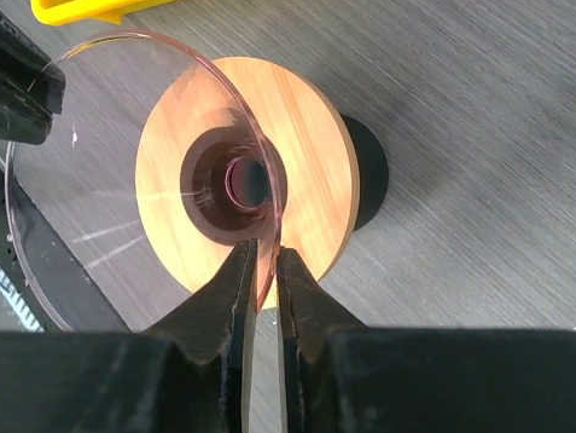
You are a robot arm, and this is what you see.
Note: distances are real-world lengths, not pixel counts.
Calculate the distance from the spot at x=493, y=283 to the spot at x=13, y=92.
=> 292 millimeters
Say the depth of the spot at x=36, y=145.
=> 176 millimeters
the spot at x=224, y=288 further from lens than the spot at x=13, y=92
(Y/N)
=> N
What's the depth of the spot at x=517, y=59 in this frame?
=> 290 millimeters
